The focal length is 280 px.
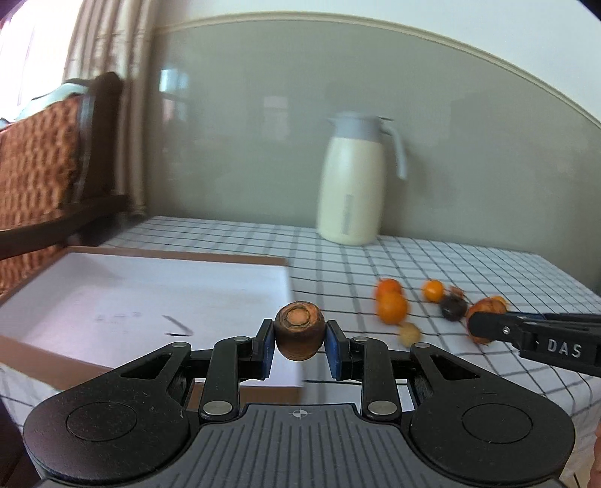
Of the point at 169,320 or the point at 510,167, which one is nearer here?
the point at 169,320

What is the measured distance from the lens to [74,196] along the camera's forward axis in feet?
1.56

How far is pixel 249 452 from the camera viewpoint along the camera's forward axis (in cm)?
4.6

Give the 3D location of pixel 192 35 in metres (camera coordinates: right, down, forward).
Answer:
(-0.289, -0.598, 0.526)

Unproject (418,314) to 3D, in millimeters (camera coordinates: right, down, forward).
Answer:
(153, 71, 336)

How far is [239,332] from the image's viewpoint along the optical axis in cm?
27.3

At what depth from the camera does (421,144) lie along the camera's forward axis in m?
0.61

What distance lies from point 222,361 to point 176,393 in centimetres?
1.9

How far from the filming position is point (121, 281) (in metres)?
0.33

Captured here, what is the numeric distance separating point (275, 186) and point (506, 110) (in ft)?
2.27

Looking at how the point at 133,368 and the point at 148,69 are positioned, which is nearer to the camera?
the point at 133,368

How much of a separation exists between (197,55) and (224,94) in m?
0.15

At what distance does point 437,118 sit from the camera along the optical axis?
0.58m

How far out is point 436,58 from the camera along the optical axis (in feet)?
1.71

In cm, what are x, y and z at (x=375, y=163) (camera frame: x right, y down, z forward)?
(14.7, -19.0, 51.5)

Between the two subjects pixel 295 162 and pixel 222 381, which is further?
pixel 295 162

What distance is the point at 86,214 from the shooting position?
454 millimetres

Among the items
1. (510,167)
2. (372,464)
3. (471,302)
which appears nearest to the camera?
(372,464)

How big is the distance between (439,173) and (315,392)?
630mm

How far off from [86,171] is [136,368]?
64.9 cm

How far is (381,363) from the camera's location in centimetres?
8.3

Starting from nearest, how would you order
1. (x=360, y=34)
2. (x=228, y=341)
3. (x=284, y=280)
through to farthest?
(x=228, y=341) < (x=284, y=280) < (x=360, y=34)

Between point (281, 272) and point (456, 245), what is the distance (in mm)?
522
